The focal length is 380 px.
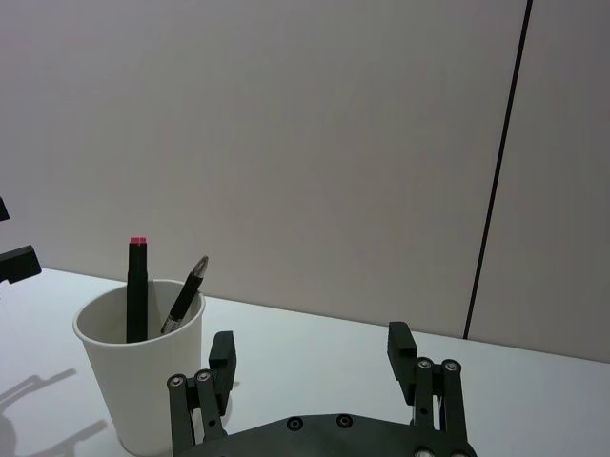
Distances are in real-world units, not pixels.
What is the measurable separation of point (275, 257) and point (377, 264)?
11.9 cm

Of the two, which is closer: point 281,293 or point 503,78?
point 503,78

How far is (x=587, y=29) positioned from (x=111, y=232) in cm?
55.1

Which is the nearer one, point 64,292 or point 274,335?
point 274,335

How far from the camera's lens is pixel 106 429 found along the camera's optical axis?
307 mm

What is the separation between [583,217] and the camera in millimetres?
342

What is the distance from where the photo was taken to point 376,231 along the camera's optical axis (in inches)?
15.72

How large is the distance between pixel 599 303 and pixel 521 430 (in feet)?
0.500

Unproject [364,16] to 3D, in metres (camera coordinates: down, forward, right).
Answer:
(-0.189, 0.332, 0.055)

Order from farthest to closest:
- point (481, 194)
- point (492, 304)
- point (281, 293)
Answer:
point (281, 293), point (492, 304), point (481, 194)

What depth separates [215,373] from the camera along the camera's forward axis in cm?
14.2

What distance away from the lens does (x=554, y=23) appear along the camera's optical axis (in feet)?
0.976

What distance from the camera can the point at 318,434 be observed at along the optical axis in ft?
0.314

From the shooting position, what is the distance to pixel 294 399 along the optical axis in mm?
341

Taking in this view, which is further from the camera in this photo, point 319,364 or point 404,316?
point 404,316

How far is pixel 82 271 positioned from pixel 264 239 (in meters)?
0.299

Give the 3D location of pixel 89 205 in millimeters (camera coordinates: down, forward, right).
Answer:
(-32, 497, -285)

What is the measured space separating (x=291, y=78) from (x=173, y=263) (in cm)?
27.7

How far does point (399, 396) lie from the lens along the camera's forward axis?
1.132ft

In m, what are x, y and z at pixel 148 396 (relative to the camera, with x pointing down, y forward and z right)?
(0.111, 0.247, -0.102)

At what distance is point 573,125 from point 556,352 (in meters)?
0.236

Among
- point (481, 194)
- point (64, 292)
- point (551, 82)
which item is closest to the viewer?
point (551, 82)

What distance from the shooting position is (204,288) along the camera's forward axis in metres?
0.490
